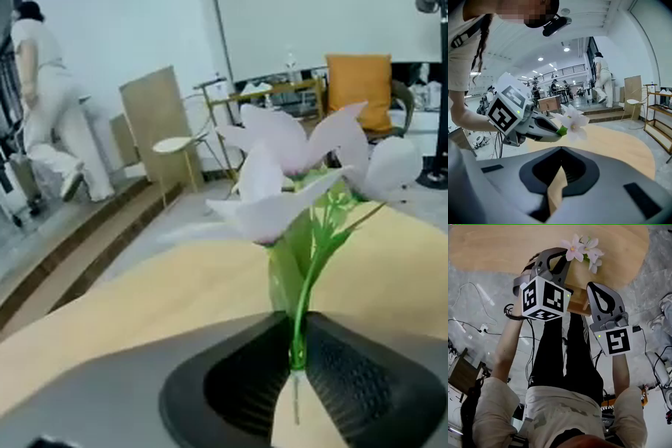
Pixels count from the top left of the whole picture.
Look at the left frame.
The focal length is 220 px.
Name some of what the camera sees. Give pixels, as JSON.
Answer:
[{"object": "pale pink petals", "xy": [295, 165]}, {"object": "thin green stem", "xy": [299, 323]}]

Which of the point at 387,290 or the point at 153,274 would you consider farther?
the point at 153,274

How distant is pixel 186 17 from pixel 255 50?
56.6 centimetres

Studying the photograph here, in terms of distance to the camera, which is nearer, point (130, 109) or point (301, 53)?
point (301, 53)

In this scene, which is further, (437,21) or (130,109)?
(130,109)

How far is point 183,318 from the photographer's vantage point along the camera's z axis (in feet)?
1.078

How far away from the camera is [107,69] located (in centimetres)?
182.0

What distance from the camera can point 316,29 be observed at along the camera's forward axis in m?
1.116

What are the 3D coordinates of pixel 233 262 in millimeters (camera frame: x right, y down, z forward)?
(15, 67, 389)

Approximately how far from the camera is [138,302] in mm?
386

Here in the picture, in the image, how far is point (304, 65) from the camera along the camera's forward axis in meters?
1.308

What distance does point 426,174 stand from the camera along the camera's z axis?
3.328ft

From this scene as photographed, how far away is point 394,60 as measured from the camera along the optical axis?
3.202 ft

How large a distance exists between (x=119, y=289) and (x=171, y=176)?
69.55 inches

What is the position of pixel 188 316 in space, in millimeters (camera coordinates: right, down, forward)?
(-54, 133, 329)

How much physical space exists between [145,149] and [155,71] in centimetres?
70.3

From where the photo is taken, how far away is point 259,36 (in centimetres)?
132.1

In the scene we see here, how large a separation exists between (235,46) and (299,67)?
0.535 metres
